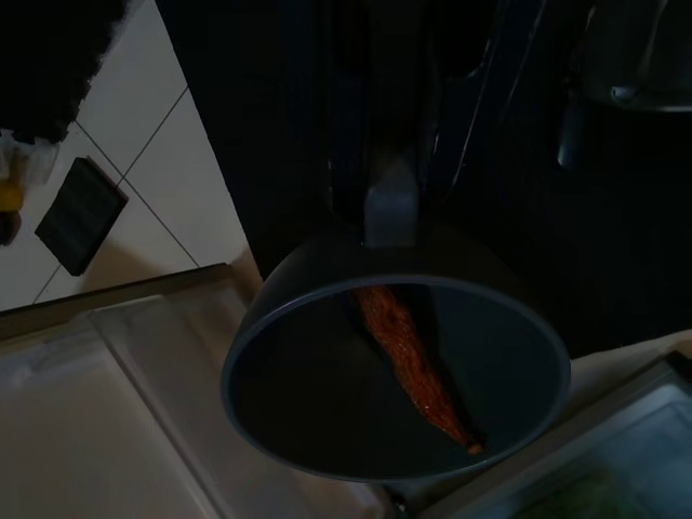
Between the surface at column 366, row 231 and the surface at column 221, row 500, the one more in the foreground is the surface at column 366, row 231.
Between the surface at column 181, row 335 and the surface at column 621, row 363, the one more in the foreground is the surface at column 181, row 335.
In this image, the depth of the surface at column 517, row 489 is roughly 63 cm.
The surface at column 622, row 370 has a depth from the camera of 64 cm.
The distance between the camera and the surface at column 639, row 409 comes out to 57 cm.
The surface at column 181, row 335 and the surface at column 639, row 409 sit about 60 cm from each other.
